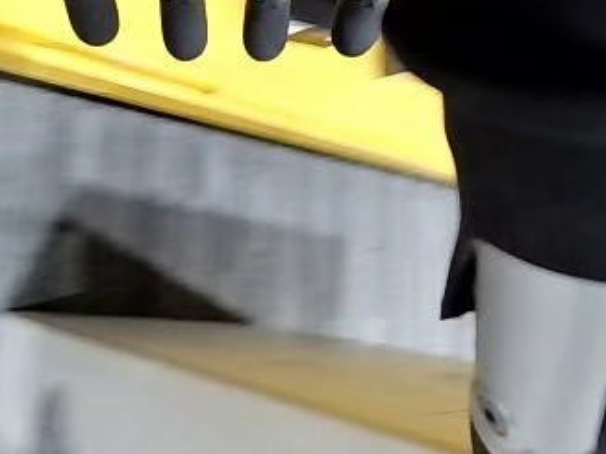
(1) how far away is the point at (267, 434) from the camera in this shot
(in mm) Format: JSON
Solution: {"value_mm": 215}
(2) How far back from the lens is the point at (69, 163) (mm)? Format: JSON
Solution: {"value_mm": 530}
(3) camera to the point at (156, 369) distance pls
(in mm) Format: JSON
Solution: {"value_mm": 277}
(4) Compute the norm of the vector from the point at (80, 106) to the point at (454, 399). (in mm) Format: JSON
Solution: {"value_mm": 448}
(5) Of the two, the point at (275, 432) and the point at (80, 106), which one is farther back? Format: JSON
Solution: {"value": "point at (80, 106)"}
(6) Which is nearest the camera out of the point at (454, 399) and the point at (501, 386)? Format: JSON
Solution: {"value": "point at (501, 386)"}
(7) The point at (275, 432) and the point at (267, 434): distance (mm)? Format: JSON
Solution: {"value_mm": 4}
